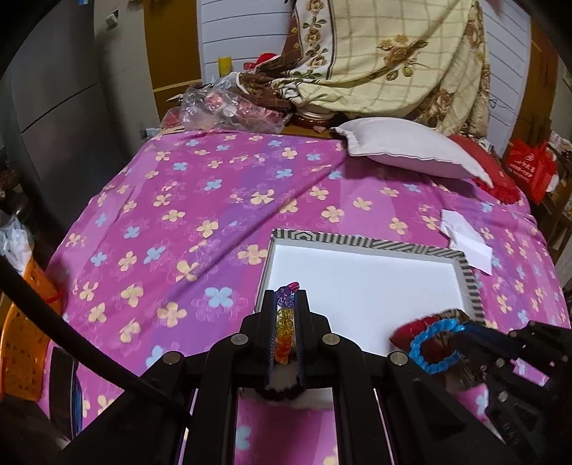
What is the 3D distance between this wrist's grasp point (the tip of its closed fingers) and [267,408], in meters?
0.168

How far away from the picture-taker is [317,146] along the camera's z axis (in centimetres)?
55.8

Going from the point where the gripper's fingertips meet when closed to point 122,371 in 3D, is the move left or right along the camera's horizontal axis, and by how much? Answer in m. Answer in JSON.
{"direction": "left", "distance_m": 0.040}

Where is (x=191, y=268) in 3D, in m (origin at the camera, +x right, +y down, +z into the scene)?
(-0.137, 0.040, 0.296)

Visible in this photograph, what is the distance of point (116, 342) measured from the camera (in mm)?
218

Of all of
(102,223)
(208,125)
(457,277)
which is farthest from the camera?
(208,125)

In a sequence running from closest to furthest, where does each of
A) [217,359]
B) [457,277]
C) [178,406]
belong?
[178,406] < [217,359] < [457,277]

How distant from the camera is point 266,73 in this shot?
0.717 metres

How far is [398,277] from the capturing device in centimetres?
30.3

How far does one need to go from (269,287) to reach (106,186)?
1.859ft

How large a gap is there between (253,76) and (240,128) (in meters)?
0.266

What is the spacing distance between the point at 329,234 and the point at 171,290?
0.240m

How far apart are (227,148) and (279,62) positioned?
47.8cm

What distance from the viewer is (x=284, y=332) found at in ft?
0.419

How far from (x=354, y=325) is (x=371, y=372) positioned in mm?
212

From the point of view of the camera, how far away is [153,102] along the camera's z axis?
0.969 meters

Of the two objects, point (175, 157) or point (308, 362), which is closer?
point (308, 362)

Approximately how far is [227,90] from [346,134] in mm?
510

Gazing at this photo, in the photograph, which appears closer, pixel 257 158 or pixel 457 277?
pixel 457 277

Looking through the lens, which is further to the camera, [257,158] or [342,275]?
[257,158]

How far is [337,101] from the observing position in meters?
0.649

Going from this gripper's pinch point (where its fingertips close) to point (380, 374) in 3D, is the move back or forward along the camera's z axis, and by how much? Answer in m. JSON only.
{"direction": "back", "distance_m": 0.068}

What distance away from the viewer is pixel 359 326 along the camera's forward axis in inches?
10.15

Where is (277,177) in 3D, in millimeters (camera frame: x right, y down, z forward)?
(-18, -135, 462)

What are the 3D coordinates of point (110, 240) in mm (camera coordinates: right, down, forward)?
(-359, 1, 342)

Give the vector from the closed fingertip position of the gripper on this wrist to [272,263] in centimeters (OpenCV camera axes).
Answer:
(-2.0, -0.1, 18.7)

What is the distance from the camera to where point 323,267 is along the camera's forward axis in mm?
316
